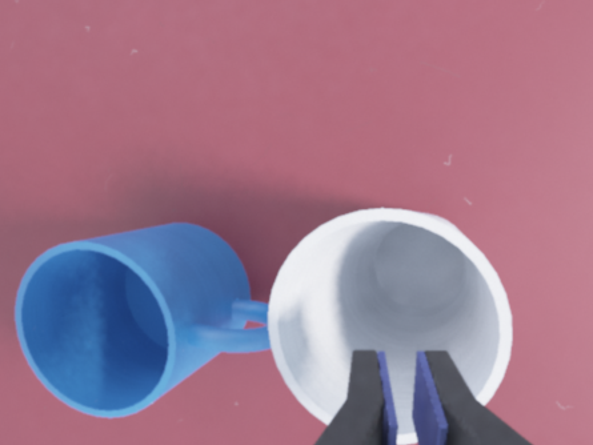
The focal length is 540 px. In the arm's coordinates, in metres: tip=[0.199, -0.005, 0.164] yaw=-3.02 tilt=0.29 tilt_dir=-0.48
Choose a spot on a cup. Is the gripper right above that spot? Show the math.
Cup: at (387, 308)
Spot straight below the gripper: (432, 281)
Error right in the image ≈ -0.020 m
Error up in the image ≈ -0.012 m
Image right, in the arm's axes = (cos(yaw), sin(yaw)) = (cos(-3.02), sin(-3.02)) = (-0.993, -0.121)
Image up, in the arm's axes = (-sin(yaw), cos(yaw)) = (0.121, -0.993)
Move = error right × image right + error up × image up = -0.020 × (-0.993, -0.121) + (-0.012) × (0.121, -0.993) = (0.018, 0.014) m
Goal = tip + move = (0.199, -0.005) + (0.018, 0.014) = (0.217, 0.009) m
Distance to move = √(0.018² + 0.014²) = 0.023 m
Lined up (within 0.02 m)? 0.023 ≥ 0.02, so no
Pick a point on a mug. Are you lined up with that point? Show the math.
Mug: at (120, 321)
Spot straight below the gripper: (432, 281)
Error right in the image ≈ -0.164 m
Error up in the image ≈ -0.029 m
Image right, in the arm's axes = (cos(yaw), sin(yaw)) = (cos(-3.02), sin(-3.02)) = (-0.993, -0.121)
Image up, in the arm's axes = (-sin(yaw), cos(yaw)) = (0.121, -0.993)
Move = error right × image right + error up × image up = -0.164 × (-0.993, -0.121) + (-0.029) × (0.121, -0.993) = (0.159, 0.049) m
Goal = tip + move = (0.199, -0.005) + (0.159, 0.049) = (0.358, 0.044) m
Distance to move = √(0.159² + 0.049²) = 0.166 m
Lined up (within 0.02 m)? 0.166 ≥ 0.02, so no
